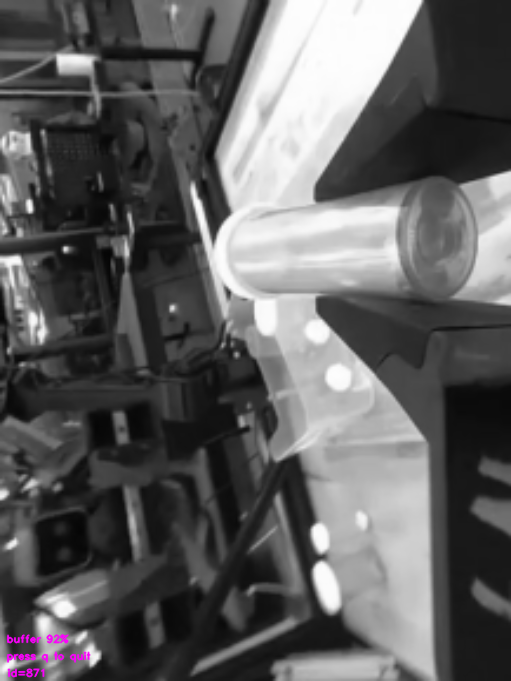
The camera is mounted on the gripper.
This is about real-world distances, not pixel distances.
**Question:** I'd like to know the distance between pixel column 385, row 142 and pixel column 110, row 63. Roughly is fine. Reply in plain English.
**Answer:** The straight-line distance between pixel column 385, row 142 and pixel column 110, row 63 is 4047 mm.

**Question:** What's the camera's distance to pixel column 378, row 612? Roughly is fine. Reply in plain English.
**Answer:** The distance between the lens and pixel column 378, row 612 is 550 mm.

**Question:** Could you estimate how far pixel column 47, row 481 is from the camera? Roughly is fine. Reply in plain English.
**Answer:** The image puts pixel column 47, row 481 at a depth of 374 mm.

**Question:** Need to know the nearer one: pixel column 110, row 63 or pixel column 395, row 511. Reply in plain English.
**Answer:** Of pixel column 110, row 63 and pixel column 395, row 511, the shallower in depth is pixel column 395, row 511.

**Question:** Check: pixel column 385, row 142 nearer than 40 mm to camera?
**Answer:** Nope

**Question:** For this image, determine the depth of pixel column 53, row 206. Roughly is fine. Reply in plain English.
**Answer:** The camera depth at pixel column 53, row 206 is 2207 mm.

